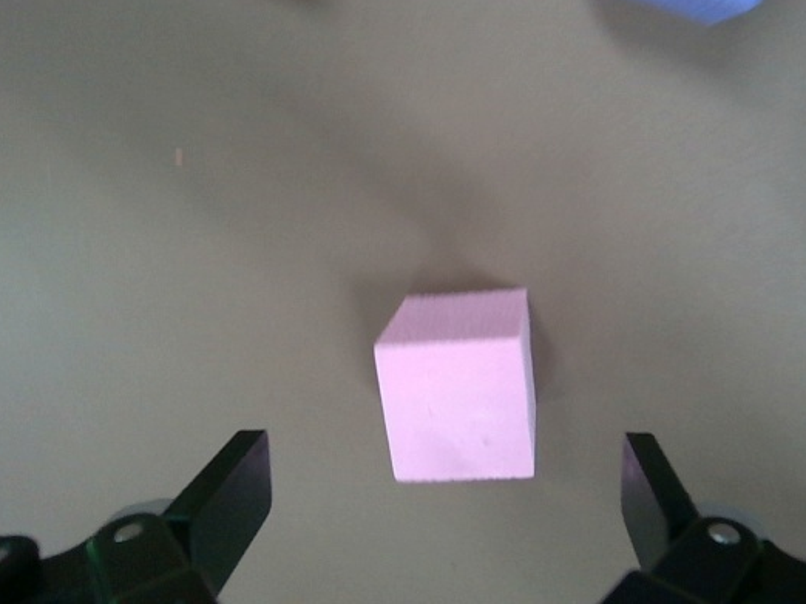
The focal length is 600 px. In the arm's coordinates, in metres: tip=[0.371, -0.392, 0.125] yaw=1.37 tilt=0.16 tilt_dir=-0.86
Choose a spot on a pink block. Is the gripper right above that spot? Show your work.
Pink block: pixel (453, 352)
Spot straight below the gripper: (474, 362)
Gap right in the image ≈ -0.009 m
Gap up in the image ≈ 0.004 m
Image right, in the arm's axes = (cos(yaw), sin(yaw)) = (cos(1.37), sin(1.37)) = (0.199, 0.980)
Image up, in the arm's axes = (-sin(yaw), cos(yaw)) = (-0.980, 0.199)
Move = gap right · image right + gap up · image up = -0.009 · (0.199, 0.980) + 0.004 · (-0.980, 0.199) = (-0.006, -0.008) m
Goal = tip + move = (0.371, -0.392) + (-0.006, -0.008) = (0.365, -0.400) m
Distance to move = √((-0.006)² + (-0.008)²) = 0.010 m
Lined up (within 0.02 m)? 0.010 < 0.02, so yes
